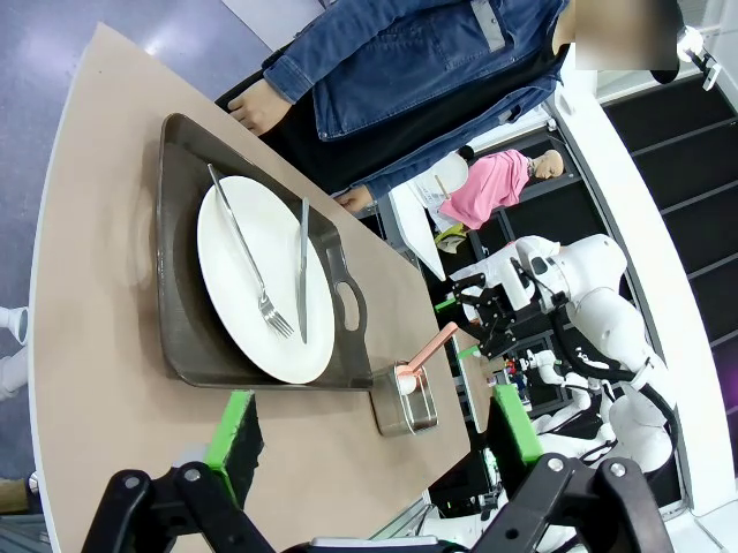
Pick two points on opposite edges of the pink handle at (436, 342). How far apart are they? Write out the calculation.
Real size ≈ 11.5 cm
Edges: (408, 371), (456, 323)
Apparent size = √((456 - 408)² + (371 - 323)²) = 68 px
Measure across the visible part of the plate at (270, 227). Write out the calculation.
Real size ≈ 24.7 cm
Edges: (221, 181), (310, 381)
Apparent size = √((310 - 221)² + (381 - 181)²) = 219 px
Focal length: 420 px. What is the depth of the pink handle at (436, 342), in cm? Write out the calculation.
Distance = focal length × real size / apparent size = 420 × 11.5 / 68 = 71.0 cm
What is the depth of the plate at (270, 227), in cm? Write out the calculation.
Distance = focal length × real size / apparent size = 420 × 24.7 / 219 = 47.4 cm
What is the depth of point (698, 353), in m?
3.180
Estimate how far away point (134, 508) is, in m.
0.077
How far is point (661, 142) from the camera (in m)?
3.562
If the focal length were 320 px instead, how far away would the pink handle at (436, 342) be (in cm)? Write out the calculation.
Distance = focal length × real size / apparent size = 320 × 11.5 / 68 = 54.1 cm
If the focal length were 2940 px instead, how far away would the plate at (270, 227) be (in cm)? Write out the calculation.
Distance = focal length × real size / apparent size = 2940 × 24.7 / 219 = 331.6 cm
